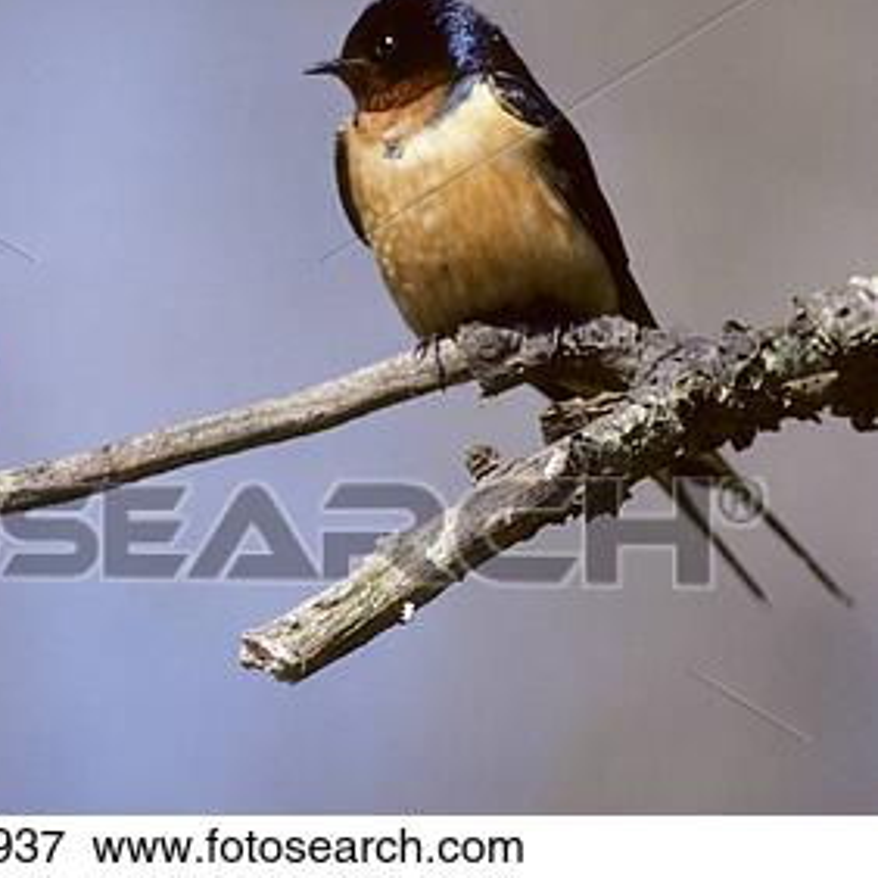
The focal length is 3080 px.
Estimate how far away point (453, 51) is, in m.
0.640
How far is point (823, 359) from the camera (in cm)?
54.4
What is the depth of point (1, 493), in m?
0.573
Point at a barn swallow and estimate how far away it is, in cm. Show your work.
Pixel: (484, 197)
Edges: (359, 17), (839, 596)
Size in the image = sqrt((839 - 359)**2 + (596 - 17)**2) = 752 px
True size ~ 15.5 cm
Distance = focal length * true size / size in the image = 3080 * 15.5 / 752 = 63.5 cm
